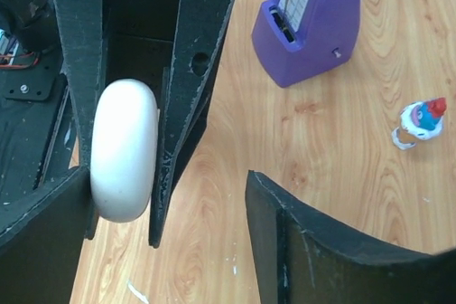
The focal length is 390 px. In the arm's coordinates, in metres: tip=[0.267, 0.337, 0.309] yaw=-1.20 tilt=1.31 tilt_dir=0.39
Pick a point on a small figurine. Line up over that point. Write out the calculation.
Small figurine: at (421, 127)
Spot straight below the gripper: (170, 189)
Offset right in the picture: about 0.231 m
Offset up in the picture: about 0.124 m
Picture right, in the arm's axes = (cos(yaw), sin(yaw)) = (cos(-1.20), sin(-1.20)) = (0.362, -0.932)
Picture up, in the arm's axes = (-sin(yaw), cos(yaw)) = (0.932, 0.362)
Move = offset right * picture right + offset up * picture up = 0.231 * (0.362, -0.932) + 0.124 * (0.932, 0.362) = (0.199, -0.170) m
Goal = tip + move = (0.267, 0.337) + (0.199, -0.170) = (0.466, 0.167) m
Distance to move = sqrt(0.199^2 + (-0.170)^2) = 0.262 m
Lined up to begin with (within 0.02 m)? 0.262 >= 0.02, so no
